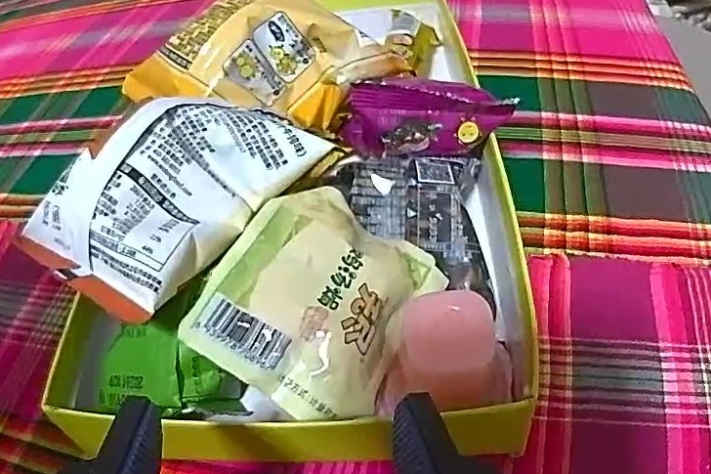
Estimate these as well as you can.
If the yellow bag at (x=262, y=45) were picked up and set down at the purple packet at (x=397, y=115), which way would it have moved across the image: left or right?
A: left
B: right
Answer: B: right
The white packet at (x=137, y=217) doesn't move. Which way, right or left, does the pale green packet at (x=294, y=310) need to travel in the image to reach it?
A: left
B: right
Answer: A: left
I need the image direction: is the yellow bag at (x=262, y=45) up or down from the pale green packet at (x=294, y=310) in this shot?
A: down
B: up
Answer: B: up
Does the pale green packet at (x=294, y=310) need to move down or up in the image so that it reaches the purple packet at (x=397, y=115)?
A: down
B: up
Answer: B: up
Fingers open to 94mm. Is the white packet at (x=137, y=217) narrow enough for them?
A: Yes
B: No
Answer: A: Yes
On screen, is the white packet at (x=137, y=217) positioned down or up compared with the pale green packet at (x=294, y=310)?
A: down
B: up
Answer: B: up
